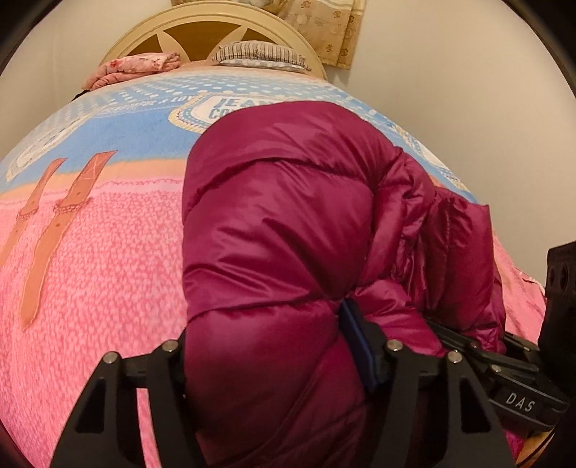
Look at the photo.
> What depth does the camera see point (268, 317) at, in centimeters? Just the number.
7.0
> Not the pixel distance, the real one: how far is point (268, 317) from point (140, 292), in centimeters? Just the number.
10.6
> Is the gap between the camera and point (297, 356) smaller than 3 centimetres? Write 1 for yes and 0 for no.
0
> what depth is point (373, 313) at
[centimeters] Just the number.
10.9
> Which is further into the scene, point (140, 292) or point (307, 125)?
point (140, 292)
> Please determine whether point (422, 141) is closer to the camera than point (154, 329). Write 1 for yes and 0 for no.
0
